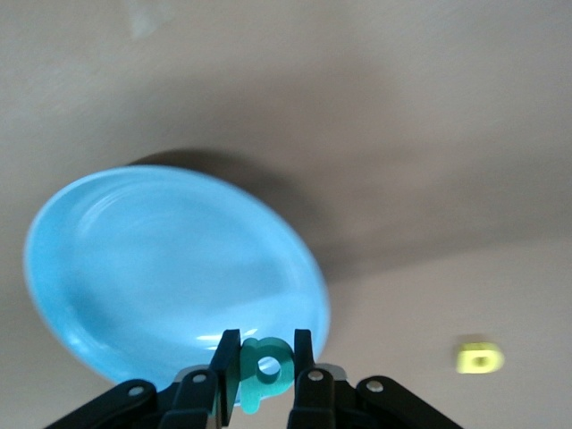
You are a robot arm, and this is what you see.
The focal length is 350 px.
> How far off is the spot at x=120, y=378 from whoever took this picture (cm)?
About 26.6 cm.
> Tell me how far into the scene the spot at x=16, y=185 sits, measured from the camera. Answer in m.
0.223 m from the camera.
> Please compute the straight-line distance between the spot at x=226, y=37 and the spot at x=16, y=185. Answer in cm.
Roughly 16.9 cm.
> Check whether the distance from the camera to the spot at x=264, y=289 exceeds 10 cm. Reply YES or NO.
YES
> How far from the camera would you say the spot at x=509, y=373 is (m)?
The depth is 0.259 m.
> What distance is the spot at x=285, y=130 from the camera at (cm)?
Roughly 19.2 cm from the viewpoint.
